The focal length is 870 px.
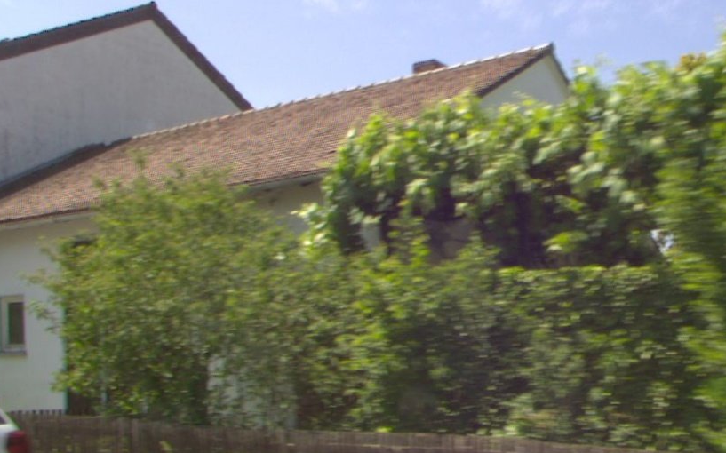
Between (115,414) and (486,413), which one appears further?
(115,414)

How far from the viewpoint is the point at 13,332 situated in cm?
1666

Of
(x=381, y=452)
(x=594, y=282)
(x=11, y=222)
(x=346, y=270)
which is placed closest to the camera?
(x=381, y=452)

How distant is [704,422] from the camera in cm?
712

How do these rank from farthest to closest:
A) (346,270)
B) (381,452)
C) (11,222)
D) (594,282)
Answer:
(11,222) > (346,270) > (594,282) > (381,452)

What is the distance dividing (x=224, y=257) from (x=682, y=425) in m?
4.57

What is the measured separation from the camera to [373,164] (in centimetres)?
999

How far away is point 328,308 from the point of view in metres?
8.67

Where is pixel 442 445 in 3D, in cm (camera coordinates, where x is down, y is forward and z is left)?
(183, 751, -69)

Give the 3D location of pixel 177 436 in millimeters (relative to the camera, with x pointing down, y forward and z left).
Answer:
(2001, 8825, 1816)

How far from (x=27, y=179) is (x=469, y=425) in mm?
15108

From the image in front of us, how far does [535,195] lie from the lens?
9.01 metres

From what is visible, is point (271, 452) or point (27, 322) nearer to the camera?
point (271, 452)

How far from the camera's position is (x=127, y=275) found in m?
9.04

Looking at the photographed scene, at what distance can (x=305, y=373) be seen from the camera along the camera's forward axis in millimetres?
8336

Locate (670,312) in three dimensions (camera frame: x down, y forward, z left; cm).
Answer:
(70, 742, -272)

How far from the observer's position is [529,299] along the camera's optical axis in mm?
7889

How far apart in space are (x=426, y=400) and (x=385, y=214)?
10.5 ft

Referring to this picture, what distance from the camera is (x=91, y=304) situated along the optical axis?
11.0m

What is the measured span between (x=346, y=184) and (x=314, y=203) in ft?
2.13

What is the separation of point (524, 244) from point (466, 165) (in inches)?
40.9

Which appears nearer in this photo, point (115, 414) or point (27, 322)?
point (115, 414)

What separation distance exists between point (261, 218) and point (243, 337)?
207 centimetres
